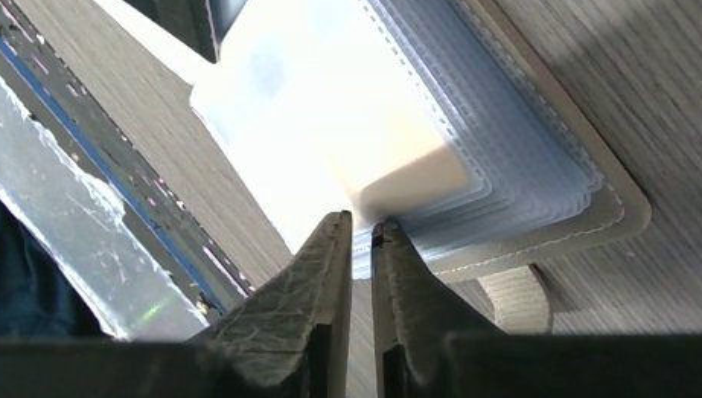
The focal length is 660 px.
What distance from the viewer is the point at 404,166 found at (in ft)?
0.417

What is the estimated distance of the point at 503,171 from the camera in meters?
0.113

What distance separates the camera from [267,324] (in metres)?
0.087

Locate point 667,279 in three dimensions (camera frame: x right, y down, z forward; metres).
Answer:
(0.061, 0.016, 0.126)

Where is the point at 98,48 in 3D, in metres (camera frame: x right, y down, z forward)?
(-0.101, -0.061, 0.264)

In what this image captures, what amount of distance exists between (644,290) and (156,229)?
29.0cm

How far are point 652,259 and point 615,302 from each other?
0.062 feet

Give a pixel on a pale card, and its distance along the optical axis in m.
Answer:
(329, 81), 0.128 m

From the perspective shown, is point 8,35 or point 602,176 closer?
point 602,176

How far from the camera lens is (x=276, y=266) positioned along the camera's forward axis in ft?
0.918

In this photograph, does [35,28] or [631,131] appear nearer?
[631,131]

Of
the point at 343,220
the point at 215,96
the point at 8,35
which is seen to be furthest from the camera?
the point at 8,35

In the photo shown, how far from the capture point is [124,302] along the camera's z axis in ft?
2.003

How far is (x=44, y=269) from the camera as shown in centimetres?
104.5

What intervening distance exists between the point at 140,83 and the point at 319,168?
0.132m

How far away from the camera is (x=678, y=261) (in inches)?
4.75

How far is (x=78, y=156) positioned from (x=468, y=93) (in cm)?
32.3

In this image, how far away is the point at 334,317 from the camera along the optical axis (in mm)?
108

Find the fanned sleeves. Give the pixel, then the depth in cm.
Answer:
(558,179), 11.4 cm
